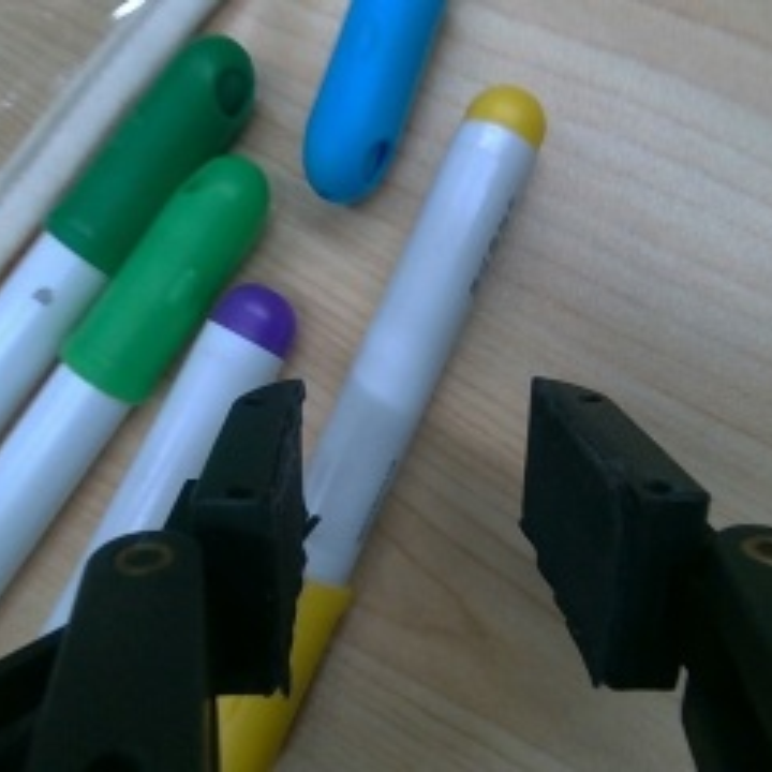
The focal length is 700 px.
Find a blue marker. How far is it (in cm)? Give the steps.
Position in the image: (387, 36)
Endpoints: (326, 79), (411, 109)
Span in the image = √((411 − 326)² + (109 − 79)²) = 90 px
Actual span ≈ 1.5 cm
Depth = focal length × actual span / span in the image = 700 × 1.5 / 90 = 11.7 cm
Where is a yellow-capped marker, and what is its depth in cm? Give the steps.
Position in the image: (490, 152)
Endpoints: (332, 413), (406, 444)
Span in the image = √((406 − 332)² + (444 − 413)²) = 80 px
Actual span ≈ 1.4 cm
Depth = focal length × actual span / span in the image = 700 × 1.4 / 80 = 12.2 cm
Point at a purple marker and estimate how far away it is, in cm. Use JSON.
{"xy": [239, 345], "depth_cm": 11.9}
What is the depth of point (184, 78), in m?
0.12
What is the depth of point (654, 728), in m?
0.12
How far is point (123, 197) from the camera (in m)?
0.12
